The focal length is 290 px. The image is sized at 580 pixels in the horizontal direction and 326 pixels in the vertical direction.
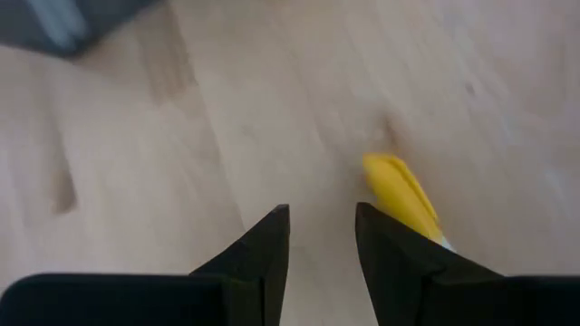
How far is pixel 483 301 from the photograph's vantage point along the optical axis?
4.4 centimetres

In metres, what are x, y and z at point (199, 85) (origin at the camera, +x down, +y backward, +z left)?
(-0.041, -0.150, 0.047)

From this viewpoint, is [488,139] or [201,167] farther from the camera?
[201,167]

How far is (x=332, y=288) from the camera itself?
12.2 cm

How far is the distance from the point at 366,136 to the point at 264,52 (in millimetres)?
63

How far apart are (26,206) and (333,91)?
0.702 feet

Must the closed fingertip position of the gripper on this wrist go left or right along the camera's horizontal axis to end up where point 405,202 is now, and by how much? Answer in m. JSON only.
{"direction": "right", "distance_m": 0.031}

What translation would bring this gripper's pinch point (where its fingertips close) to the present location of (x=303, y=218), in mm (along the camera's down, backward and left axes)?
(5, -19, 6)

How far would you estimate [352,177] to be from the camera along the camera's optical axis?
0.399 feet

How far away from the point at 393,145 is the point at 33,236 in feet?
0.747

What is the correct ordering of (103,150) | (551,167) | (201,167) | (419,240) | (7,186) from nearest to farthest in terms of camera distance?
1. (419,240)
2. (551,167)
3. (201,167)
4. (103,150)
5. (7,186)

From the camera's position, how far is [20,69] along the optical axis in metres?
0.203

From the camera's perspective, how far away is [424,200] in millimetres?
107

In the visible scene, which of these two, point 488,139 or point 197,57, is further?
point 197,57

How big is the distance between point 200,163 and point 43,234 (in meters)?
0.128

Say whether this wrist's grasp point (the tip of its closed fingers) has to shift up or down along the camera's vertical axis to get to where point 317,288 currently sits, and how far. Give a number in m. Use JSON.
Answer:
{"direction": "down", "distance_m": 0.034}

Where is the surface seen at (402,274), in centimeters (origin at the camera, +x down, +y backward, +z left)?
(2.6, -6.9, -2.6)

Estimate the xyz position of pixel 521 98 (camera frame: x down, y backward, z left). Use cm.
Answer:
(-2.3, -10.3, -8.1)

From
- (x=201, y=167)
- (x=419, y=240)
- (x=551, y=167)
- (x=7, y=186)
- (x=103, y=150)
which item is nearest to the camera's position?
(x=419, y=240)

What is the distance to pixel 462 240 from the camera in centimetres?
10.7

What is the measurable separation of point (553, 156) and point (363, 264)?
7.5 centimetres

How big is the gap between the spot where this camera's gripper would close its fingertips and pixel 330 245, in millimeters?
22

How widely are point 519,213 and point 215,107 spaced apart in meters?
0.134

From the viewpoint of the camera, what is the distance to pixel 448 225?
0.109 m

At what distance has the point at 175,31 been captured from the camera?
158 mm

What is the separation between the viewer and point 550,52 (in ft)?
0.330

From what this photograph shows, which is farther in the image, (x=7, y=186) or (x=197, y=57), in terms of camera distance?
(x=7, y=186)
